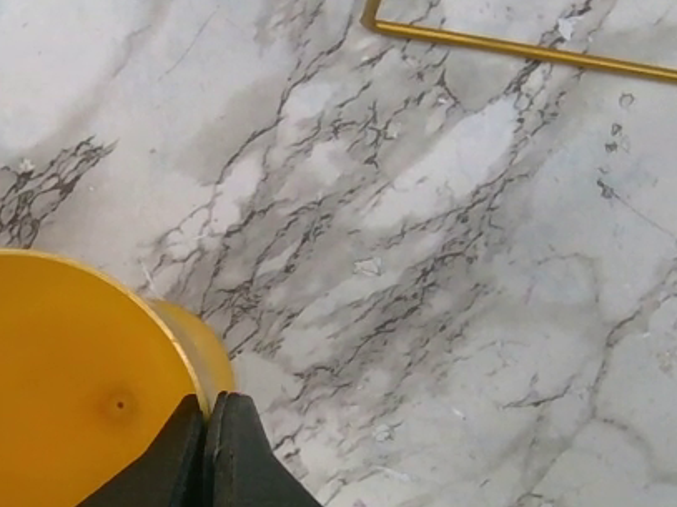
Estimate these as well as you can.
the point at [356, 348] vs the point at [9, 328] depth delta	13.6 cm
the point at [286, 273] distance from lens	29.7 cm
measured depth of the point at [581, 65]	30.5 cm
the point at [529, 268] camera range	30.3 cm
lens-to-point at [182, 113] distance	29.6 cm
